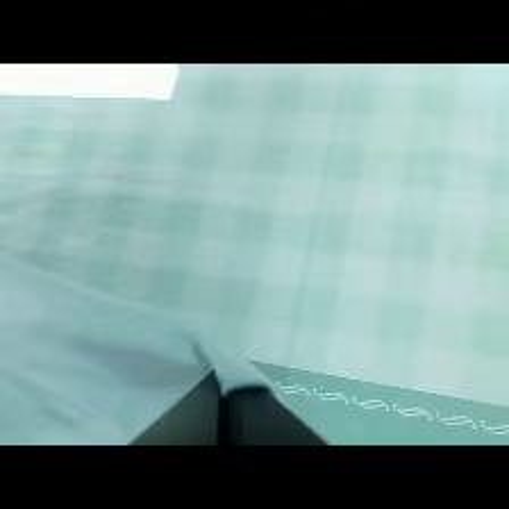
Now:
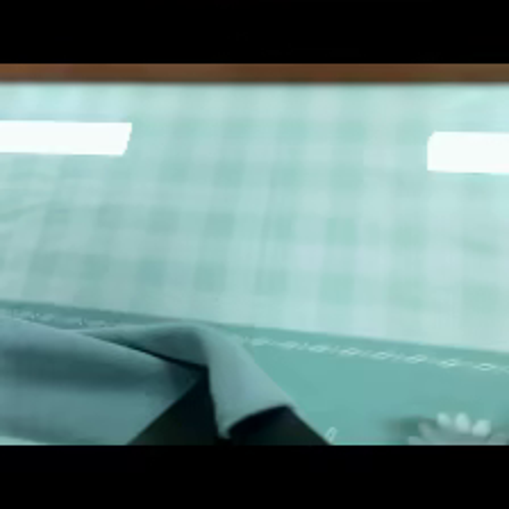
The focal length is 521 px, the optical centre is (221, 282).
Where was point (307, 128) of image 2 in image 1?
[373, 105]
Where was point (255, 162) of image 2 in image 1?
[302, 150]
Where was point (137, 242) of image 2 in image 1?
[154, 248]
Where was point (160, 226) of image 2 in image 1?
[181, 229]
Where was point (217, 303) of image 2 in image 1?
[246, 333]
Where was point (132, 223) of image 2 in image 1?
[149, 224]
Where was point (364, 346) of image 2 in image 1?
[431, 407]
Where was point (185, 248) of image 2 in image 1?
[210, 260]
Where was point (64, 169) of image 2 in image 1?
[73, 151]
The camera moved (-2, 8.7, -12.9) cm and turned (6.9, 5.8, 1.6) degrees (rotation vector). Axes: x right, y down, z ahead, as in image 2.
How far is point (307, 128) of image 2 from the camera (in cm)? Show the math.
In image 1: (373, 105)
Lens distortion: small
Corrected for the turn = (373, 105) rotated by (-6.9, -5.8, -1.6) degrees = (309, 173)
Parallax in y = 173 − 128 = 45 px
Pixels from centre = 173 − 282 = -109 px
Depth = (focal length × move down − pixels from centre × move ahead) ÷ parallax = (521 × 8.7 − (-109) × (-12.9)) ÷ 45 = (4532.7 − 1406.1) ÷ 45 = 3126.6 ÷ 45 = 69.5 cm
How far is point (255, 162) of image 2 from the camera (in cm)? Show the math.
In image 1: (302, 150)
Lens distortion: small
Corrected for the turn = (302, 150) rotated by (-6.9, -5.8, -1.6) degrees = (245, 215)
Parallax in y = 215 − 162 = 53 px
Pixels from centre = 215 − 282 = -67 px
Depth = (focal length × move down − pixels from centre × move ahead) ÷ parallax = (521 × 8.7 − (-67) × (-12.9)) ÷ 53 = (4532.7 − 864.3) ÷ 53 = 3668.4 ÷ 53 = 69.2 cm
